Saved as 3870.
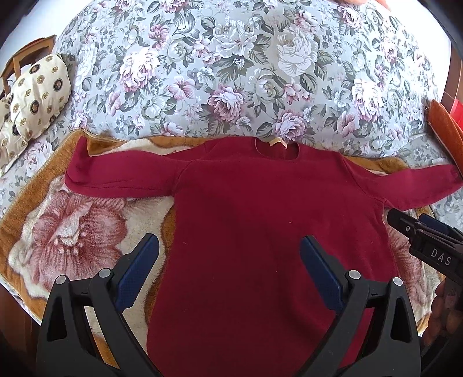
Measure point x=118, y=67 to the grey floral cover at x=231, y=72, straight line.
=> 309 mm
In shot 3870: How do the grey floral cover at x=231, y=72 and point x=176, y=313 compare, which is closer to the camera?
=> Point x=176, y=313
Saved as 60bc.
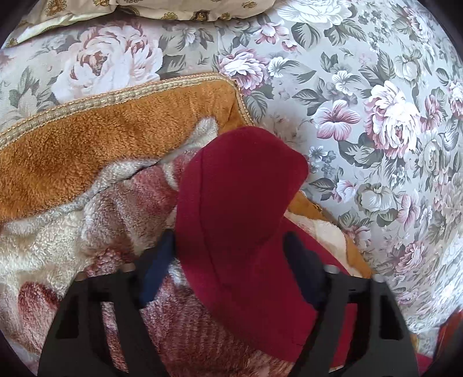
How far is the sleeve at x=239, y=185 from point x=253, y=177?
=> 10 mm
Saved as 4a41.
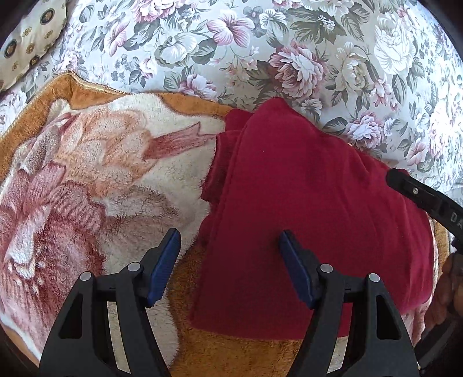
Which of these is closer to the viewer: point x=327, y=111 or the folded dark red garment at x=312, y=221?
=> The folded dark red garment at x=312, y=221
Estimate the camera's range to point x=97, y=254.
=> 114 mm
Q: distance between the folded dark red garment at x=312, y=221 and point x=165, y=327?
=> 145 mm
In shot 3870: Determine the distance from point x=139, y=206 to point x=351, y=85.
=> 545 mm
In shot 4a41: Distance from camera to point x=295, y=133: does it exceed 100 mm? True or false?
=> True
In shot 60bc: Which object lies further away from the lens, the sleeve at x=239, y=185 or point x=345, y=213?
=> Point x=345, y=213
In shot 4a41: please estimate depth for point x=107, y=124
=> 186 mm
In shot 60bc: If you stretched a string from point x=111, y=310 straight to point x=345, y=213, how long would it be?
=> 299 mm
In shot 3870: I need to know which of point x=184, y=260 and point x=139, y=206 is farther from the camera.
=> Point x=139, y=206
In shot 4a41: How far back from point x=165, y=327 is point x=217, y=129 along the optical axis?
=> 122 mm
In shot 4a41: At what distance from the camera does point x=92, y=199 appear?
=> 133 mm
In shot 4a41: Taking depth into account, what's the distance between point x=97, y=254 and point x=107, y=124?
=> 167 mm
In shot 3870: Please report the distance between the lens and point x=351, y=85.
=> 315 mm
